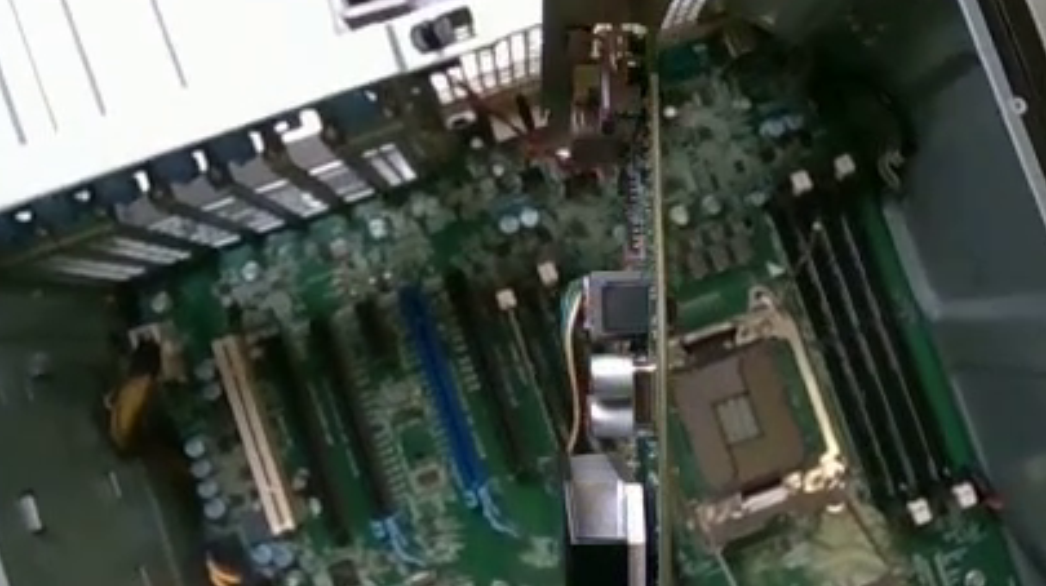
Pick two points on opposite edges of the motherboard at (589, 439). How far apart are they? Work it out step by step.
Real size ≈ 32.4 cm
Opposite edges: (206, 536), (932, 354)
Size in pixels = √((932 - 206)² + (536 - 354)²) = 748 px
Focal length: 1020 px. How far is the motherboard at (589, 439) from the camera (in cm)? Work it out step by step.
Distance = focal length × real size / size in pixels = 1020 × 32.4 / 748 = 44.2 cm
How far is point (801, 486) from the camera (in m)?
0.435
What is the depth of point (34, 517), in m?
0.321
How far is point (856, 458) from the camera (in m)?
0.438
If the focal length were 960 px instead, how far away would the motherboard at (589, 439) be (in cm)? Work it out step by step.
Distance = focal length × real size / size in pixels = 960 × 32.4 / 748 = 41.6 cm
